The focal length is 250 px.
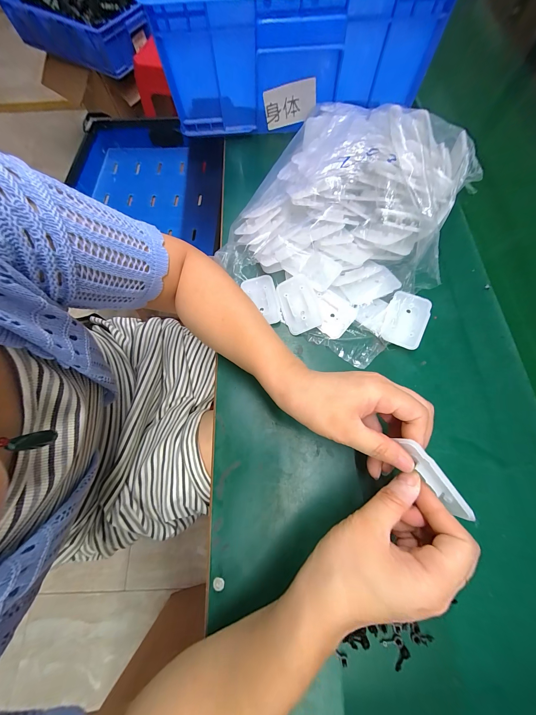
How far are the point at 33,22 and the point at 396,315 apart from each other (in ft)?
6.878

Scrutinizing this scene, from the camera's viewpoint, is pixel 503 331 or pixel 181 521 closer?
pixel 503 331

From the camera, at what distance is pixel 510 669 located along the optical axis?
7.78 inches

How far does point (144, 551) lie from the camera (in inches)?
34.11

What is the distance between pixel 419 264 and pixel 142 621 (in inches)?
48.26

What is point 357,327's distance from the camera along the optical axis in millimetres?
297

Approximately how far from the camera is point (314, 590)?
6.01 inches

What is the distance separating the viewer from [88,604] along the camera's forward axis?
81.8 cm

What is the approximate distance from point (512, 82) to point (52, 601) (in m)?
2.316

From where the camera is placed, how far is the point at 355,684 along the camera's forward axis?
0.645 ft

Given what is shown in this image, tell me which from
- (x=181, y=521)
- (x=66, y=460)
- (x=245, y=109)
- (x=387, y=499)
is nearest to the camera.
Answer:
(x=387, y=499)

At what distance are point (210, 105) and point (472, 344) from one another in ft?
1.703

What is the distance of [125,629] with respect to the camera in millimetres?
777

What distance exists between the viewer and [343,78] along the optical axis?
15.71 inches

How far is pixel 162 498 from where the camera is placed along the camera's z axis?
320mm

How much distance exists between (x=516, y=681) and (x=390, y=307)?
33.5 cm

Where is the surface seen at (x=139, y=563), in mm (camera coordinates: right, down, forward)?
(-446, 715, 850)

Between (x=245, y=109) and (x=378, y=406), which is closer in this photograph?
(x=378, y=406)

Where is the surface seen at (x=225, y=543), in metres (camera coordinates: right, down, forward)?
(-0.039, 0.175, 0.230)

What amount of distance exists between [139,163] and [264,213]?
845mm

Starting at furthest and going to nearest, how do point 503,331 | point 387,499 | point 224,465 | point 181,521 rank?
point 181,521
point 503,331
point 224,465
point 387,499

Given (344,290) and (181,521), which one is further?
(181,521)

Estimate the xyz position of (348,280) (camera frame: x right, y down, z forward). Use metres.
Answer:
(0.099, -0.095, 0.302)
